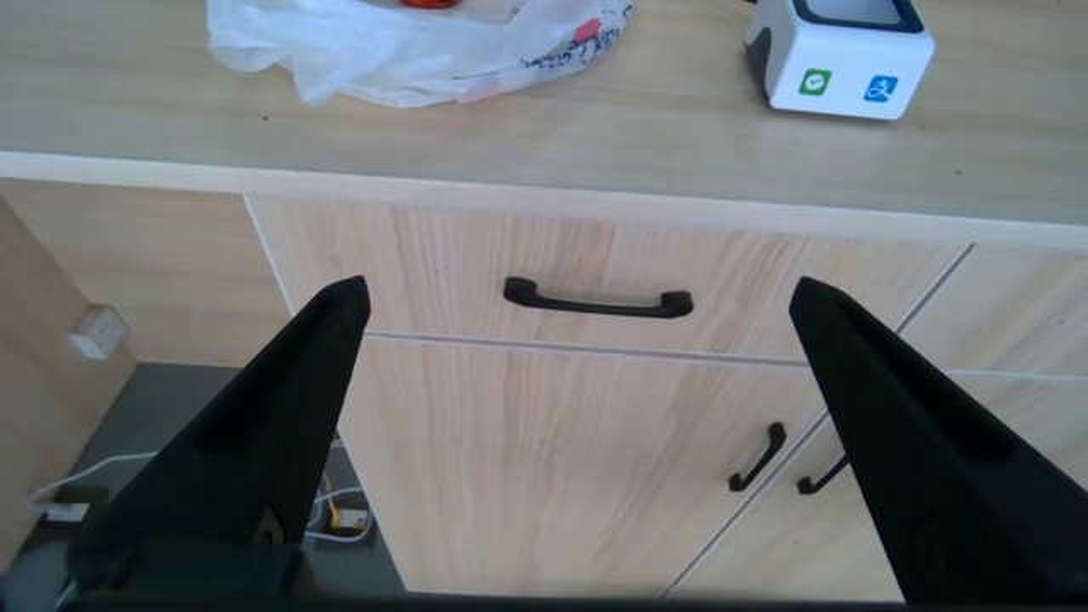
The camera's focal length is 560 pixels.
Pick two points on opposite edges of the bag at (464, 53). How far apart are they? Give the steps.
Real size ≈ 26.2 cm
Opposite edges: (213, 53), (600, 53)
Size in the image = 600 - 213 = 387 px
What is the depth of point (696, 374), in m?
0.48
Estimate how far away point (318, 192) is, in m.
0.34
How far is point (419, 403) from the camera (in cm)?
52.4
